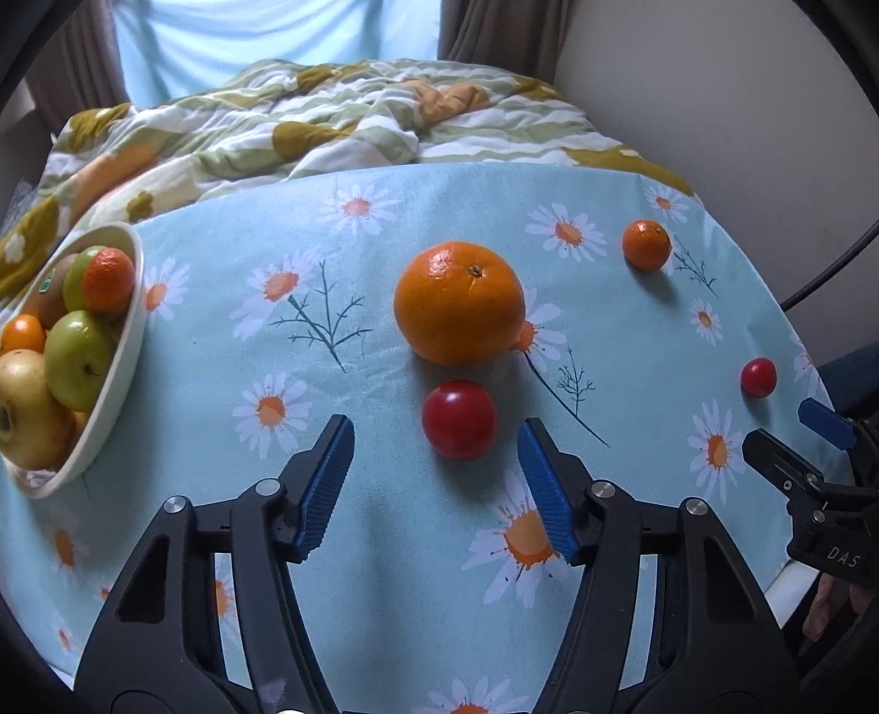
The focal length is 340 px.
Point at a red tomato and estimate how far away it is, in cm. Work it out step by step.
Pixel: (458, 419)
Endpoints: (459, 379), (459, 460)
Apparent span = 460 - 379 = 81 px
Real span ≈ 3.2 cm
Distance = focal length * real span / apparent span = 340 * 3.2 / 81 = 13.4 cm
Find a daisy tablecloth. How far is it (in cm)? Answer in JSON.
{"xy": [352, 548], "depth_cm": 11.7}
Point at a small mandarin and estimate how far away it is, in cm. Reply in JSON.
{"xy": [647, 245], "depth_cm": 19.0}
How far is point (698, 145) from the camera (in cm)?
52.5
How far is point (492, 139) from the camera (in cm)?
61.5
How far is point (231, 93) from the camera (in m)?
0.614
